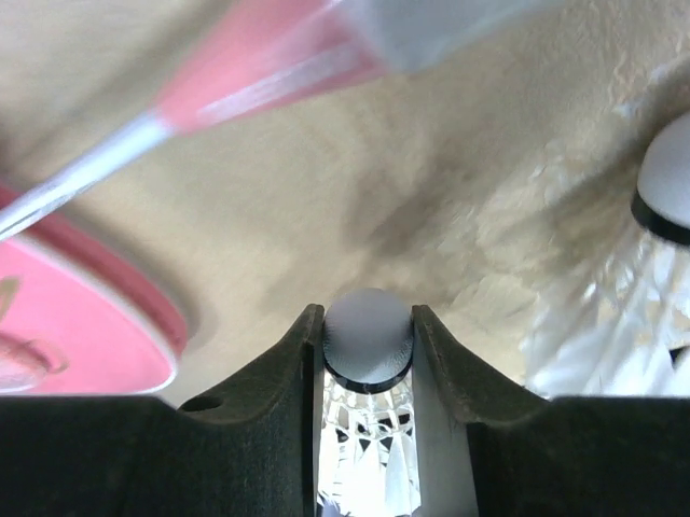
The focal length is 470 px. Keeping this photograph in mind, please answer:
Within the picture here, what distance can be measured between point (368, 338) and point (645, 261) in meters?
0.069

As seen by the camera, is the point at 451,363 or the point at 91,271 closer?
the point at 451,363

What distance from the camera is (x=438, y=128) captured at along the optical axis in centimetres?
10.8

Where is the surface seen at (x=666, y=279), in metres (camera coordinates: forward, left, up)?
(0.097, -0.070, -0.005)

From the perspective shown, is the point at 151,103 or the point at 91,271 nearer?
the point at 151,103

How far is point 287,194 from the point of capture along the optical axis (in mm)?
137

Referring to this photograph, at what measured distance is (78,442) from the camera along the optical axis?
0.110ft

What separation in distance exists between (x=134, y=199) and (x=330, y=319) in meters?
0.073

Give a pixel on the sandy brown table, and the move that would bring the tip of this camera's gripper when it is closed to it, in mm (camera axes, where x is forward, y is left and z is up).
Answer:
[427,162], offset (-32, -13, 42)

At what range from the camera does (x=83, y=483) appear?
3.2 centimetres

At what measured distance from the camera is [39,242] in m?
0.151

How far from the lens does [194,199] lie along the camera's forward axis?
146 mm

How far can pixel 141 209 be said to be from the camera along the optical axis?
0.153 metres

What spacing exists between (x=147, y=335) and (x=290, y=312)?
5.9cm

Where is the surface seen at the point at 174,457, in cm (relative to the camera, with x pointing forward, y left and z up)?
(3.9, 1.4, -1.7)

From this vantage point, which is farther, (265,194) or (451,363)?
(265,194)

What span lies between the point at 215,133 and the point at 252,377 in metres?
0.064

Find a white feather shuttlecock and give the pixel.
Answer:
(362, 458)

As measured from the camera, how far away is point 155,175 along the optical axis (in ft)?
0.452
